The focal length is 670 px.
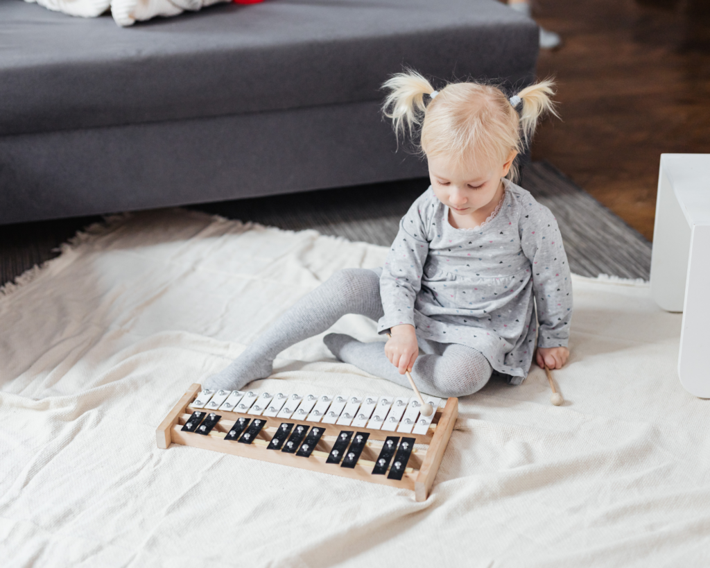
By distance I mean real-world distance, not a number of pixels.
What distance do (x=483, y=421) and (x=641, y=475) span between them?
0.21 metres

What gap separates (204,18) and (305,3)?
27cm

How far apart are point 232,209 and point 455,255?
85 cm

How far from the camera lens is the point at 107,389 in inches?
41.2

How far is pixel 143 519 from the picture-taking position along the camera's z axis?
2.74ft

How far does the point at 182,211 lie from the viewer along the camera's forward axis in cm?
168

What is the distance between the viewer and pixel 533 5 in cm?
352

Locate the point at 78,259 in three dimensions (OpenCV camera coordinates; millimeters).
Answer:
(-612, -55, 1474)

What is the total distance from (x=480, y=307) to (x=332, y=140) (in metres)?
0.69

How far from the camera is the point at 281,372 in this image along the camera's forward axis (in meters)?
1.09

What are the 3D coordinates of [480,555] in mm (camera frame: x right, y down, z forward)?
(144, 310, 762)

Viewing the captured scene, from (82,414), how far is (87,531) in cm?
23

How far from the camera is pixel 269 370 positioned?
42.1 inches

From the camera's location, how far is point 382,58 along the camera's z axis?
147 centimetres

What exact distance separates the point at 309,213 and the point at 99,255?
50 cm

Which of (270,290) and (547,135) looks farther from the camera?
(547,135)

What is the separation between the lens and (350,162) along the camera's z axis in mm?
1576

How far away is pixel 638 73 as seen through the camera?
2516 mm

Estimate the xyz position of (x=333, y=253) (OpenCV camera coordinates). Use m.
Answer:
(-0.05, -0.07, 1.47)

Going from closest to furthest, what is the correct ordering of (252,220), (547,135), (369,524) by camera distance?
1. (369,524)
2. (252,220)
3. (547,135)

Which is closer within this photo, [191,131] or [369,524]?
[369,524]

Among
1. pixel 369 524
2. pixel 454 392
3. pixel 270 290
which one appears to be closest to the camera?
pixel 369 524

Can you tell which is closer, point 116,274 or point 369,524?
point 369,524
